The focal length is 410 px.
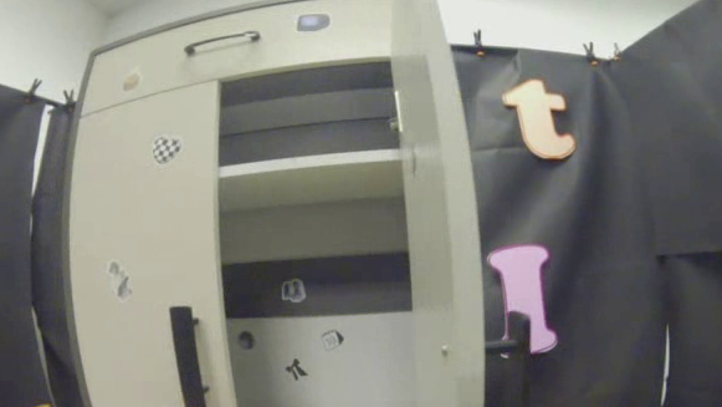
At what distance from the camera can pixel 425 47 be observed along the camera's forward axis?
8.55 inches

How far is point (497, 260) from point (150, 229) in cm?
77.3

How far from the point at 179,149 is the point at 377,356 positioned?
541 mm

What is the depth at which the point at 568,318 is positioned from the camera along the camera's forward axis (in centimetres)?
89.4

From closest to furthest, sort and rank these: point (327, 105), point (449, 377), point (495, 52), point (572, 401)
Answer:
point (449, 377)
point (327, 105)
point (572, 401)
point (495, 52)

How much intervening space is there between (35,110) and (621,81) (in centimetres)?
190.6

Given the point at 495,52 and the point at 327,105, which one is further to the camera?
the point at 495,52

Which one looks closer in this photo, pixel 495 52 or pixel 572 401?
pixel 572 401

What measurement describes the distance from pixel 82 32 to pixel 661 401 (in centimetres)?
274.0

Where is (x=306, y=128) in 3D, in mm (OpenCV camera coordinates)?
(-102, -164, 749)

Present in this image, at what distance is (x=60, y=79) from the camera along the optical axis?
3.804 feet

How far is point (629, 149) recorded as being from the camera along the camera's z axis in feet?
3.292

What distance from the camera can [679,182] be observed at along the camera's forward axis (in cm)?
84.7

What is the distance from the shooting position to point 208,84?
20.04 inches

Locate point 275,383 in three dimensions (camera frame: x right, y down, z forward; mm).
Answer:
(-174, 403, 708)

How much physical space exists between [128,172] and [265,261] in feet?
1.135

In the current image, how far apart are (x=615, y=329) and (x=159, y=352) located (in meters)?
1.068

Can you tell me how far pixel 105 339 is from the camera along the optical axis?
1.423ft

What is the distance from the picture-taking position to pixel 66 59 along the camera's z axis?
1.214m

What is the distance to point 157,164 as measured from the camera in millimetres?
483

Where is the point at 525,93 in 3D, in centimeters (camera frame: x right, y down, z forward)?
(47.0, -38.2, 106.8)

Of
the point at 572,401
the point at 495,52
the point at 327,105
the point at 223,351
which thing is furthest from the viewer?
the point at 495,52

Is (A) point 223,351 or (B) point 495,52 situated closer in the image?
(A) point 223,351
